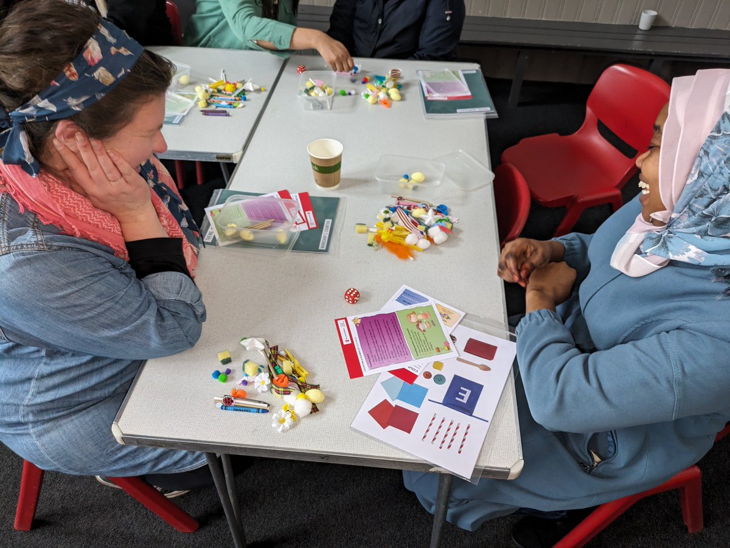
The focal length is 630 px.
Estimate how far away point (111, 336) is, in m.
1.013
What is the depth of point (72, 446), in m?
1.131
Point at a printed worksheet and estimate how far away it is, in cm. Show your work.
Location: (442, 402)
Opposite edges: (385, 442), (515, 351)
Span in the image = √((515 − 385)² + (442 − 351)²) = 159 px
Real span ≈ 25.9 cm
Distance from the camera = focal length × real span ÷ span in the image = 630 × 25.9 ÷ 159 = 102.6 cm
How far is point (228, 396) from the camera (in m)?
1.037
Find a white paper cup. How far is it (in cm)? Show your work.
Location: (325, 162)
Opposite edges: (323, 138), (328, 190)
Span in the image = √((328 − 323)² + (190 − 138)²) = 52 px
Real span ≈ 11.3 cm
Distance from the camera = focal length × real span ÷ span in the image = 630 × 11.3 ÷ 52 = 136.9 cm
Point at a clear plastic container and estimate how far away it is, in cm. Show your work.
Location: (258, 224)
Opposite edges: (215, 219), (298, 233)
Span in the image = √((298 − 215)² + (233 − 219)²) = 84 px
Real span ≈ 17.6 cm
Distance from the camera = focal length × real span ÷ span in the image = 630 × 17.6 ÷ 84 = 132.0 cm
